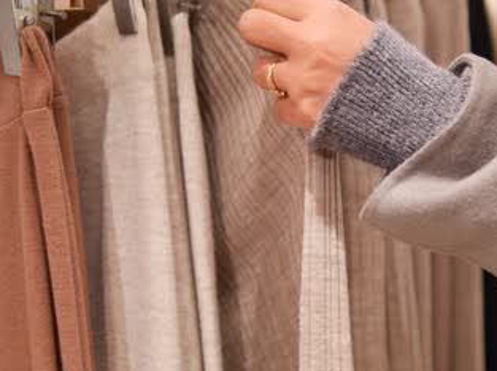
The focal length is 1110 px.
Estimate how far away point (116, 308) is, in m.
0.944
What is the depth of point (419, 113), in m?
0.771
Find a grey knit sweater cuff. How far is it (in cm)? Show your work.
Pixel: (389, 103)
Edges: (315, 148), (443, 68)
Apparent span = sqrt((443 - 315)^2 + (148 - 68)^2) = 151 px
Physical span ≈ 10.5 cm
Depth = focal length * physical span / apparent span = 1110 * 10.5 / 151 = 77.2 cm
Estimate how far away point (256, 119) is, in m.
0.957
